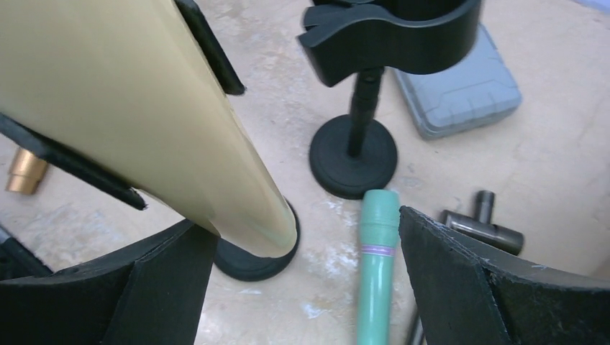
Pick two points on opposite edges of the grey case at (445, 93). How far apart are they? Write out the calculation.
Physical size ≈ 12.2 cm
Opposite edges: (411, 112), (504, 64)
Size in the image = √((504 - 411)² + (112 - 64)²) = 105 px
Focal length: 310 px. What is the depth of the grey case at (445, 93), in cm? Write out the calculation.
Depth = focal length · physical size / size in the image = 310 · 12.2 / 105 = 36.0 cm
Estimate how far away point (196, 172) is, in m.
0.091
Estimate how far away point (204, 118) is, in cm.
8.3
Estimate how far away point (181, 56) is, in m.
0.073
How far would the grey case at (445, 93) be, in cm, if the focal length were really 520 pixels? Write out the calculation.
Depth = focal length · physical size / size in the image = 520 · 12.2 / 105 = 60.4 cm
